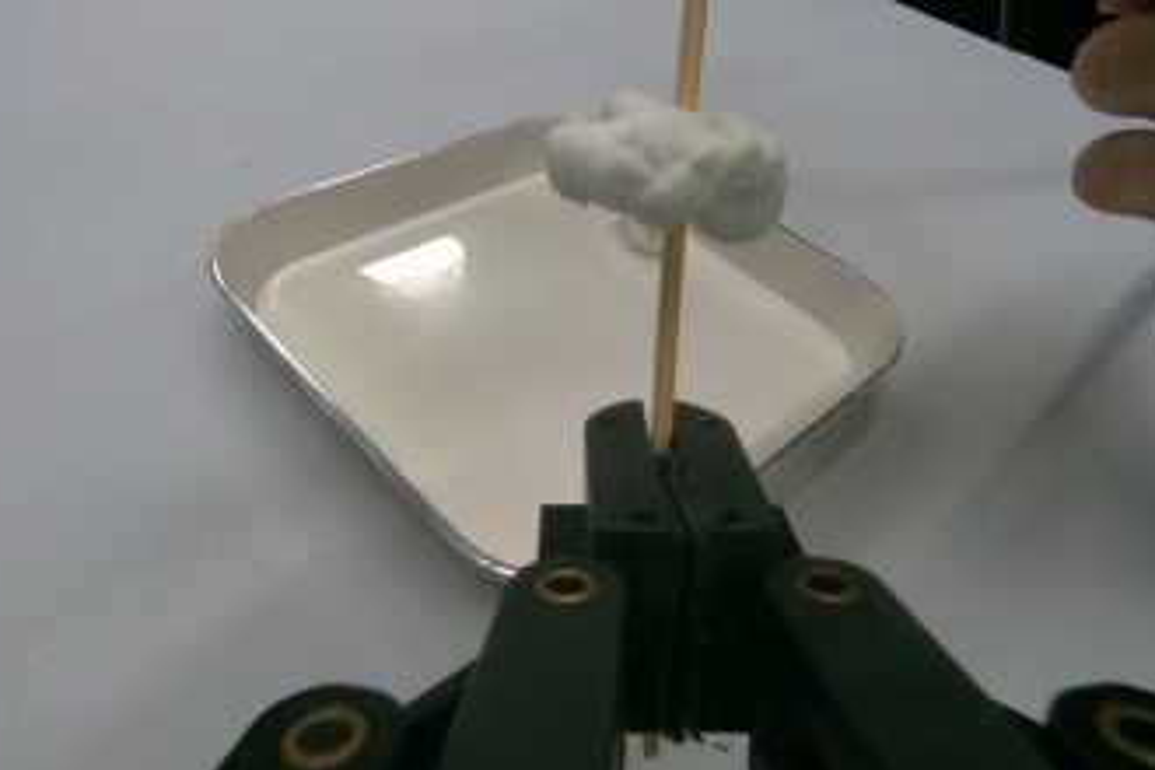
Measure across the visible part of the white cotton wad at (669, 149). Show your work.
True span ≈ 1.5 cm
Edge pixels: (653, 224), (679, 108)
Span in pixels = √((679 − 653)² + (224 − 108)²) = 119 px
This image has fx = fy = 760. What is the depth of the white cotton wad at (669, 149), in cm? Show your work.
Depth = focal length × true span / span in pixels = 760 × 1.5 / 119 = 9.6 cm
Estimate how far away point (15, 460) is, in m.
0.168
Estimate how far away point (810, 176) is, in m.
0.304
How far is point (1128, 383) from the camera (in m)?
0.238
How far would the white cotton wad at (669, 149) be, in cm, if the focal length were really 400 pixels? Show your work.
Depth = focal length × true span / span in pixels = 400 × 1.5 / 119 = 5.0 cm
